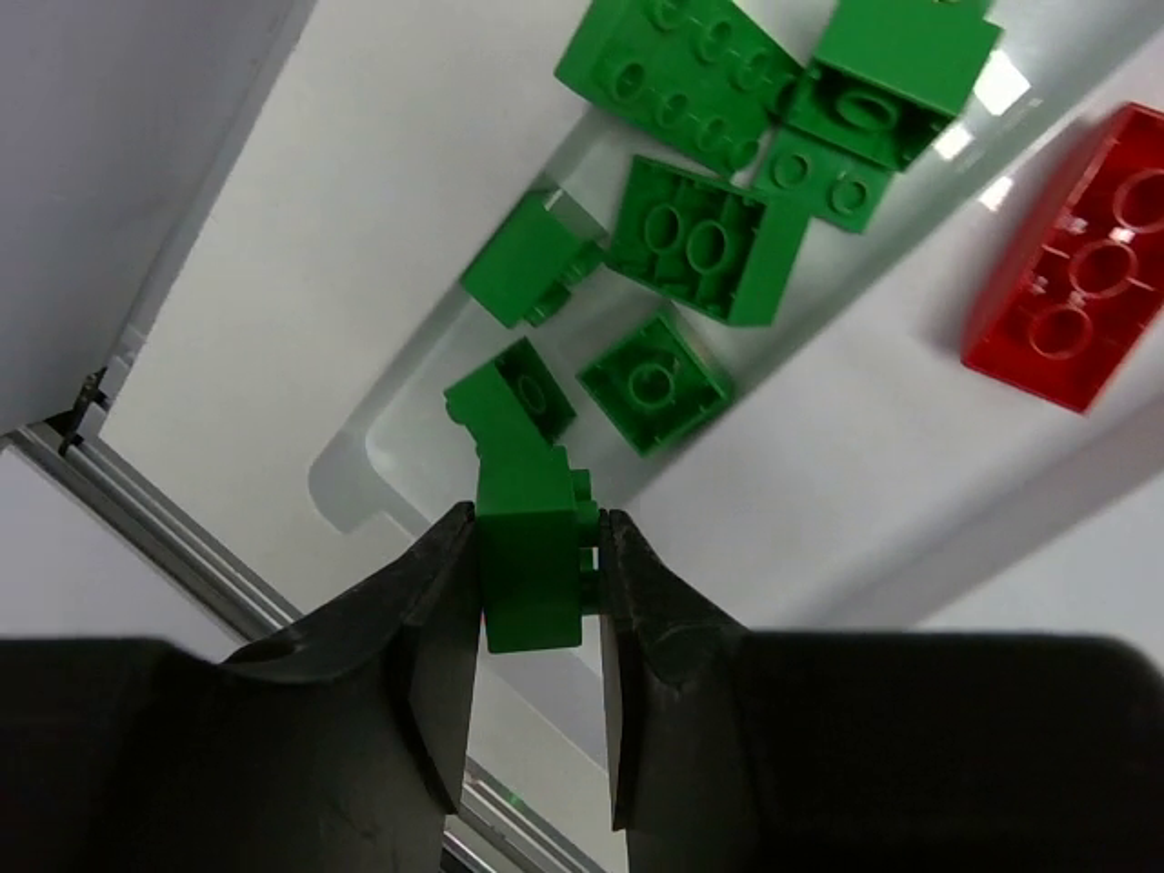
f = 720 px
Is the green lego at (657, 386) narrow enough for fingers limited to a 0.02 m opening? Write 1 for yes and 0 for no. 0
Moving the green lego at (657, 386) toward the red lego at (1073, 295): is that a move to the left or to the right in this view? Right
